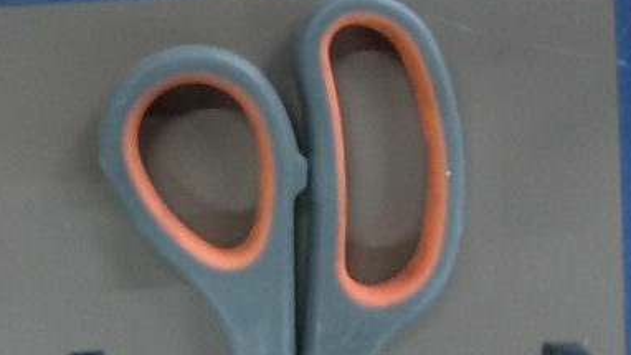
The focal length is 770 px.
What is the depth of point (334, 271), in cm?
16.7
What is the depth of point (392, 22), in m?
0.17
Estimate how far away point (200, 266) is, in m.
0.16
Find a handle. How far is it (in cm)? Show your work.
Location: (352, 316)
Edge pixels: (312, 232), (460, 230)
Span in pixels = √((460 − 312)² + (232 − 230)²) = 148 px
Actual span ≈ 3.4 cm
Depth = focal length × actual span / span in pixels = 770 × 3.4 / 148 = 17.7 cm
